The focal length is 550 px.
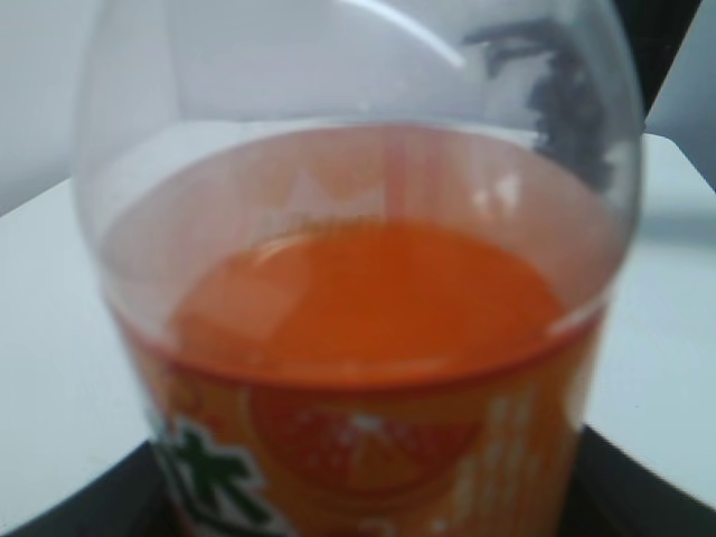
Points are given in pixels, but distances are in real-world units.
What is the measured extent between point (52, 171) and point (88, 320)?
0.977 ft

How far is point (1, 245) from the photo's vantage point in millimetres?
377

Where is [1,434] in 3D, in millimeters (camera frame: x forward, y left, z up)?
(231, 149, -77)

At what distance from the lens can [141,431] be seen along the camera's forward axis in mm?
231

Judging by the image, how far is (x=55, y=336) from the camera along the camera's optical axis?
28.9cm

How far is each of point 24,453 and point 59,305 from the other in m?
0.110

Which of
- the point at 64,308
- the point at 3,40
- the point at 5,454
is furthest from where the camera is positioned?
the point at 3,40

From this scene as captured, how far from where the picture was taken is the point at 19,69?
1.606ft

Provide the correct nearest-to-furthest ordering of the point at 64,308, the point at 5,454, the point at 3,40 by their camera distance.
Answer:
the point at 5,454
the point at 64,308
the point at 3,40

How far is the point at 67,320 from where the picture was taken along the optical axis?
11.84 inches

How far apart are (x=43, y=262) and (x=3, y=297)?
0.039 m

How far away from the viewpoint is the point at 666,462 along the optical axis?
0.216 metres

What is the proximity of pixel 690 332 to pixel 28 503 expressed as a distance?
1.005 feet

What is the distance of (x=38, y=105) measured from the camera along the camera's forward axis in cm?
50.9

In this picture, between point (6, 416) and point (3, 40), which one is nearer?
point (6, 416)

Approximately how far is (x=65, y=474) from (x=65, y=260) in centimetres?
18.2

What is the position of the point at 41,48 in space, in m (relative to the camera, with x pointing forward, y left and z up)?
(0.495, 0.282, 0.180)

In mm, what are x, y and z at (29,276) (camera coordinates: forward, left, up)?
(342, 202, -16)

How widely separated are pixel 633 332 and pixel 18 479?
28.5 cm

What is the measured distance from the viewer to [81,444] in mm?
225

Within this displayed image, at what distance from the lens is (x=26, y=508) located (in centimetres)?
20.0

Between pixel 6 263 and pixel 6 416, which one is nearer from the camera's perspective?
pixel 6 416
